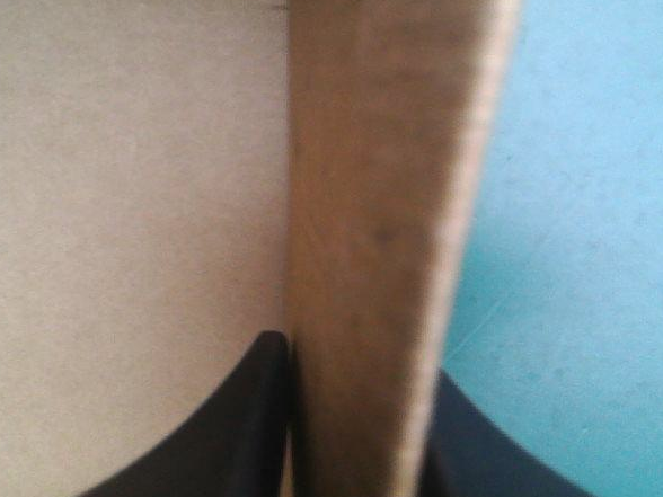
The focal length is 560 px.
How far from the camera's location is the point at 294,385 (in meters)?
0.12

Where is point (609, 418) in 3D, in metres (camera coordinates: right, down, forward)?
(0.077, 0.047, 0.158)

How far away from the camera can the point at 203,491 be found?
0.214ft

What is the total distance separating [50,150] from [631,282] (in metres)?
0.16

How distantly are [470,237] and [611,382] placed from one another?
0.06 metres

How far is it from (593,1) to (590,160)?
0.127 feet

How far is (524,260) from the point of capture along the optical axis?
0.15m

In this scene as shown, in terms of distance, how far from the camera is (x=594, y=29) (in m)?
0.14

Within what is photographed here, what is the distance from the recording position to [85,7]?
14.5 centimetres

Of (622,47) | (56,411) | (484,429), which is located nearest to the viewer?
(484,429)

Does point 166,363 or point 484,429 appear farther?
point 166,363

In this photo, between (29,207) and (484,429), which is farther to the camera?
(29,207)

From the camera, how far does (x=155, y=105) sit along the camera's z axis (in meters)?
0.15

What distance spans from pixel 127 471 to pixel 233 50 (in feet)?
0.36

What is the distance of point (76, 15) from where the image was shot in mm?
145

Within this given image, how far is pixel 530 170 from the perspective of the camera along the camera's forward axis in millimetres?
145

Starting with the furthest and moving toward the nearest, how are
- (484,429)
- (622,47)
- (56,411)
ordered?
(56,411), (622,47), (484,429)

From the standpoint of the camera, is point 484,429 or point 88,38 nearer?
point 484,429

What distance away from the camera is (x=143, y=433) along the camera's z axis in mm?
173

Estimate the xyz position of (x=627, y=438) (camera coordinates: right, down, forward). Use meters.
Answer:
(0.082, 0.053, 0.159)

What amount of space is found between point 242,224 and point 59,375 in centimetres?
7.5

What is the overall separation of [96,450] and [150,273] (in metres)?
0.06

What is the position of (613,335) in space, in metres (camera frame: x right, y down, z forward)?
(0.076, 0.023, 0.153)
